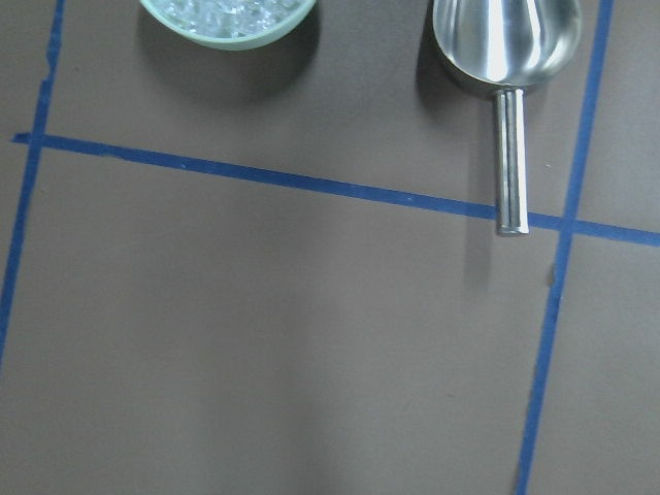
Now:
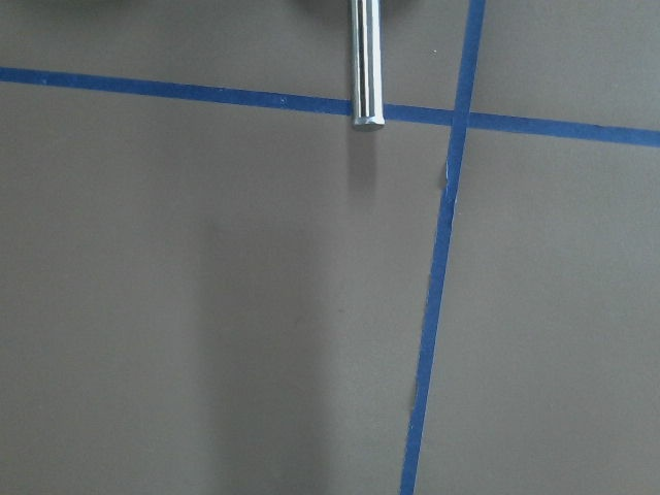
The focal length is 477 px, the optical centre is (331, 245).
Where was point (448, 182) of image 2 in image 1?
[554, 280]
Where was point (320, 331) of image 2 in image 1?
[430, 414]
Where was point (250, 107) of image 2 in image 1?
[378, 203]
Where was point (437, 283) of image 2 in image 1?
[542, 372]
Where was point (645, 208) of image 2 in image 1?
out of view
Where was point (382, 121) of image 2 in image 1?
[526, 230]
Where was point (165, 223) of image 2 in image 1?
[288, 304]
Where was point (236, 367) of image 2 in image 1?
[346, 447]
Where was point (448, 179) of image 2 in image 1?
[555, 278]
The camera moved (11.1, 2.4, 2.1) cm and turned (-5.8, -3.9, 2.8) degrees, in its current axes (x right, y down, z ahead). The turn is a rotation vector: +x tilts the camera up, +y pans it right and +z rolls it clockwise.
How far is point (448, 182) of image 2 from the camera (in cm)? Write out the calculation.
Match in image 1: (554, 280)
Lens distortion: small
Without the rotation = (554, 280) rotated by (5.8, 3.9, -2.8) degrees = (595, 220)
Parallax in x = 595 - 448 = 147 px
Pixels from centre = 595 - 331 = 264 px
Depth = (focal length · move right - pixels from centre · move ahead) / parallax = (477 · 11.1 - 264 · 2.1) / 147 = (5294.7 - 554.4) / 147 = 4740.3 / 147 = 32.2 cm
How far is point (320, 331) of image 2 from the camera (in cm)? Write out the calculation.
Match in image 1: (430, 414)
Lens distortion: small
Without the rotation = (430, 414) rotated by (5.8, 3.9, -2.8) degrees = (468, 358)
Parallax in x = 468 - 320 = 148 px
Pixels from centre = 468 - 331 = 137 px
Depth = (focal length · move right - pixels from centre · move ahead) / parallax = (477 · 11.1 - 137 · 2.1) / 148 = (5294.7 - 287.7) / 148 = 5007 / 148 = 33.8 cm
